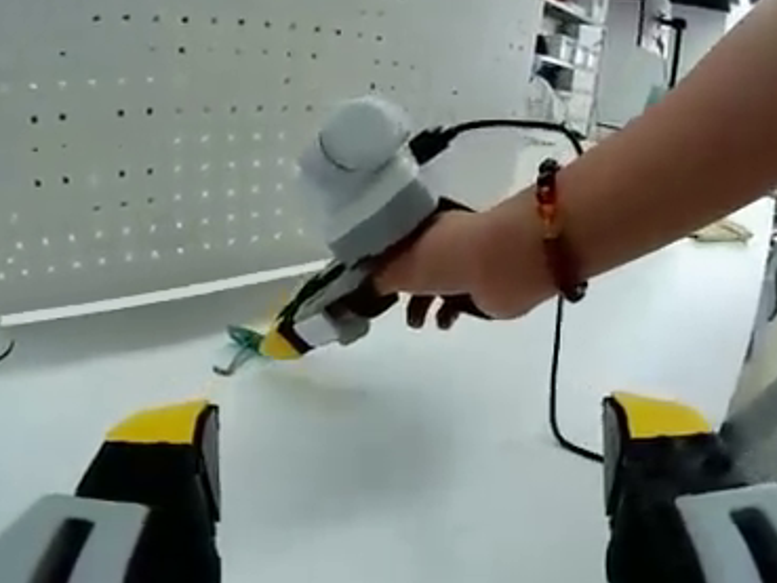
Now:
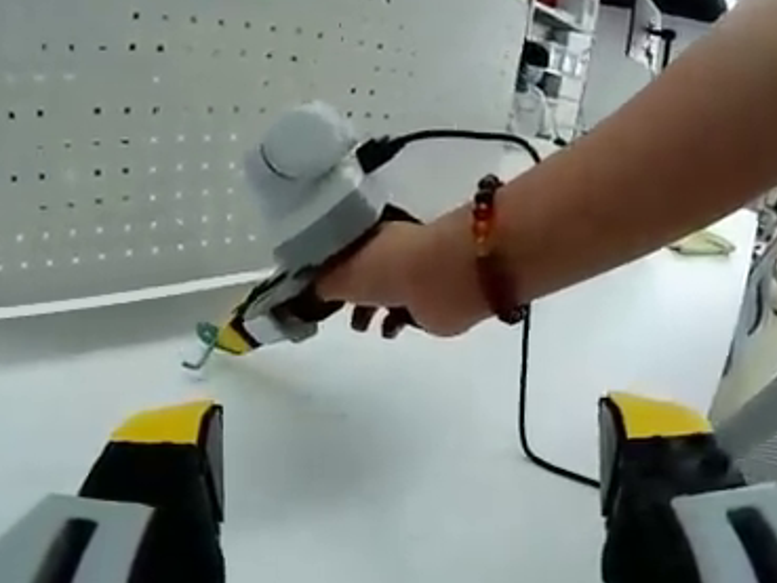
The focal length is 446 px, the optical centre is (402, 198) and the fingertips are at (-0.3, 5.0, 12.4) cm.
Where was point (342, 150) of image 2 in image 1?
[397, 142]
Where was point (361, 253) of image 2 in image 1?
[419, 243]
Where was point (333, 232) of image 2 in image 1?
[391, 223]
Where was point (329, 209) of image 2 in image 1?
[388, 200]
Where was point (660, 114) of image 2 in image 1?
[698, 100]
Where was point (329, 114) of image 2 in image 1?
[384, 106]
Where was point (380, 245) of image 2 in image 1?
[437, 234]
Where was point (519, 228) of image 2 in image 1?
[576, 211]
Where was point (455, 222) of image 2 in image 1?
[515, 207]
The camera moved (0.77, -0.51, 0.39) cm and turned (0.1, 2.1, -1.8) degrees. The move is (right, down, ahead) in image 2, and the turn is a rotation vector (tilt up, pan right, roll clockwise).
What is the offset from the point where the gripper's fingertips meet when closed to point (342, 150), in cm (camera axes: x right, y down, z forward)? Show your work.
In image 1: (397, 142)
Lens distortion: too large to triangulate
Depth by eye ≈ 22.1 cm
Right of the camera = (x - centre x) · depth / focal length = (342 - 402) · 22.1 / 446 = -3.0 cm
Down from the camera = (y - centre y) · depth / focal length = (150 - 198) · 22.1 / 446 = -2.4 cm
Offset = (right, down, depth) - fingertips = (-3.0, -2.4, 22.1) - (-0.3, 5.0, 12.4) = (-2.7, -7.4, 9.7) cm
Between the fingers? no
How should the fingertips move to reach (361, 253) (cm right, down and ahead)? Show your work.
In image 1: (419, 243)
Lens distortion: too large to triangulate
Depth by eye ≈ 23.1 cm
Right of the camera = (x - centre x) · depth / focal length = (361 - 402) · 23.1 / 446 = -2.1 cm
Down from the camera = (y - centre y) · depth / focal length = (253 - 198) · 23.1 / 446 = 2.8 cm
Offset = (right, down, depth) - fingertips = (-2.1, 2.8, 23.1) - (-0.3, 5.0, 12.4) = (-1.8, -2.2, 10.7) cm
Between the fingers? no
